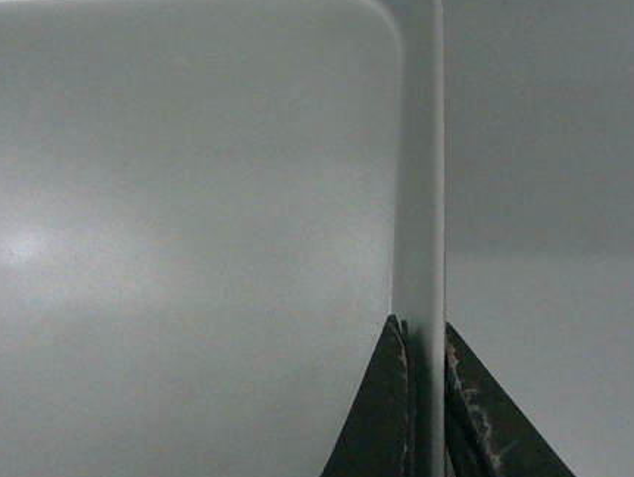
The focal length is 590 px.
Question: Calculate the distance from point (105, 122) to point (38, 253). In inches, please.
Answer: The distance is about 1.3 in.

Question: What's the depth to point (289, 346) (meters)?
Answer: I'd say 0.106 m.

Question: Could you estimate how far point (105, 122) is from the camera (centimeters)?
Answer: Close to 13.3 cm.

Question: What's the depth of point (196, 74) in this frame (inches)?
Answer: Estimated at 5.2 in.

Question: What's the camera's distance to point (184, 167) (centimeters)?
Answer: Looks like 12.4 cm.

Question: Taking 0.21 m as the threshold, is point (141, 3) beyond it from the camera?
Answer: no

